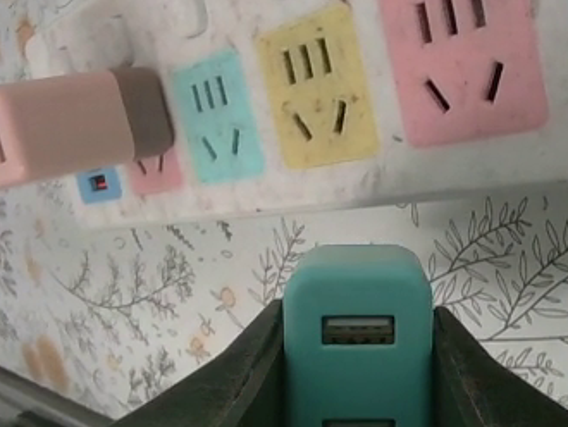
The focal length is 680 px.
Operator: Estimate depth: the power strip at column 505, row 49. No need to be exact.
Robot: 5 inches
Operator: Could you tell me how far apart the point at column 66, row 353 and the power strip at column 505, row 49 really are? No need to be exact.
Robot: 15 inches
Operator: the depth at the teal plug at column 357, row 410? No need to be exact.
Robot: 5 inches
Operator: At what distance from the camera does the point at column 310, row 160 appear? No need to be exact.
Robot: 7 inches
